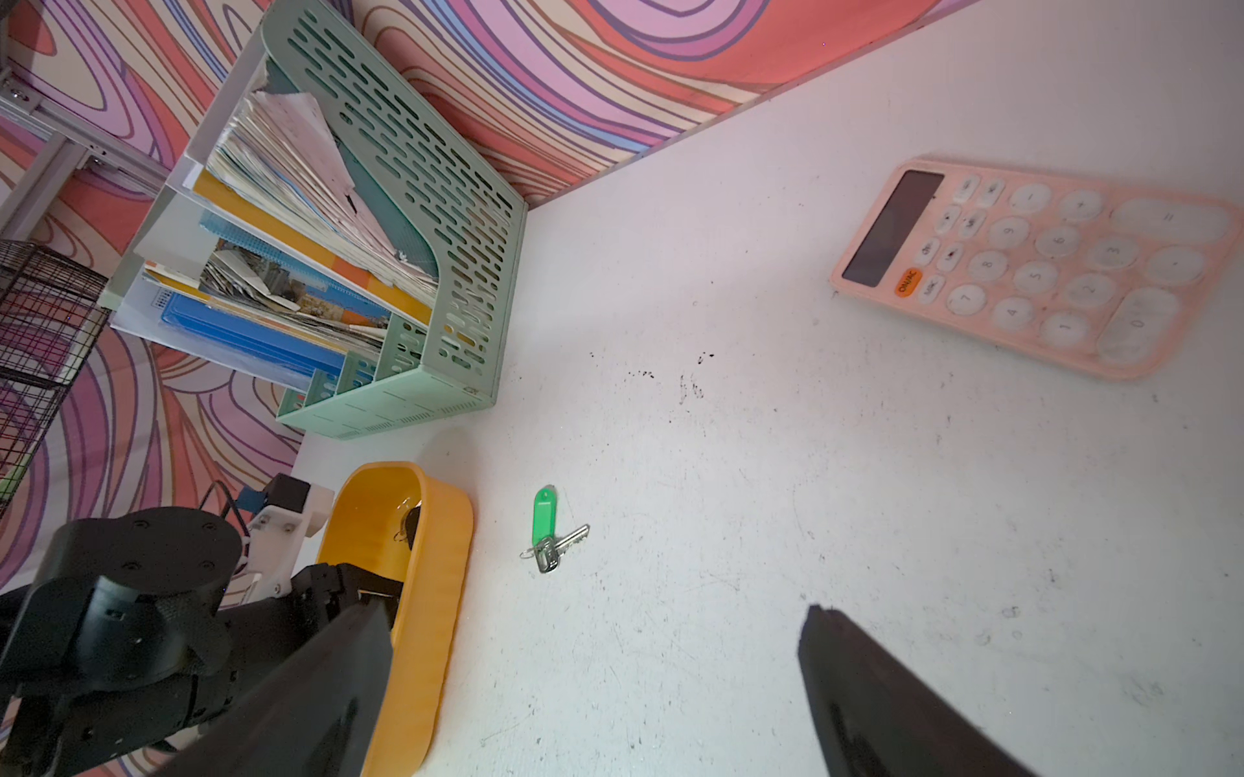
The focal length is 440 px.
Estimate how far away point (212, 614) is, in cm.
24.6
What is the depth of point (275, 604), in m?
0.302
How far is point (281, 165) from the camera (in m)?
0.322
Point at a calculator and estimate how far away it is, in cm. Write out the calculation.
Position in the image: (1069, 268)
Opposite edges: (1009, 346), (1059, 176)
Size in the image = √((1059 - 1009)² + (346 - 176)²) = 177 px
Real size ≈ 8.8 cm
Depth = focal length × real size / size in the image = 440 × 8.8 / 177 = 21.9 cm
